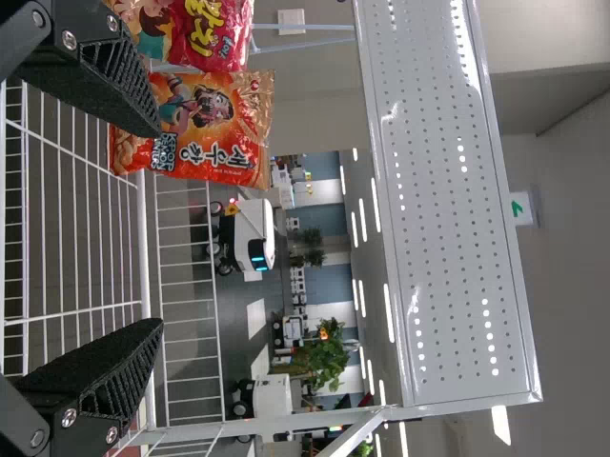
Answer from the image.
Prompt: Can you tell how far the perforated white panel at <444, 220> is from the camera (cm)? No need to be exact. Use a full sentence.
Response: The camera's distance to the perforated white panel at <444, 220> comes out to 53 cm.

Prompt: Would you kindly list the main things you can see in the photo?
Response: I can see snack bags, black gripper fingers, a white wire rack with a metal panel, white wheeled robots and green plants.

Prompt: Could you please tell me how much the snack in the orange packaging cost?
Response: I can't tell its price from the photo.

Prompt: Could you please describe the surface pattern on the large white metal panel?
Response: It is covered with rows of small round holes.

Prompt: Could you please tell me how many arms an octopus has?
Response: Eight arms.

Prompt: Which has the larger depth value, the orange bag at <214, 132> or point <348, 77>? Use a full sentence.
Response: Looking at the orange bag at <214, 132> and point <348, 77>, the one further back is point <348, 77>.

